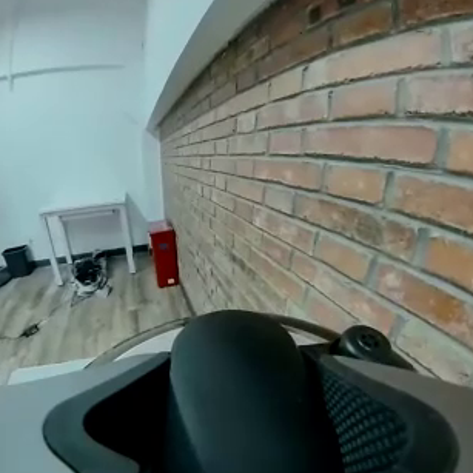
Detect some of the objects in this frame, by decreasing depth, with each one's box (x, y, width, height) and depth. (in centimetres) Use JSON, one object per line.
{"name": "white table", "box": [40, 194, 96, 91], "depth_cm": 188.8}
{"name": "red box", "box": [148, 220, 31, 68], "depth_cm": 187.8}

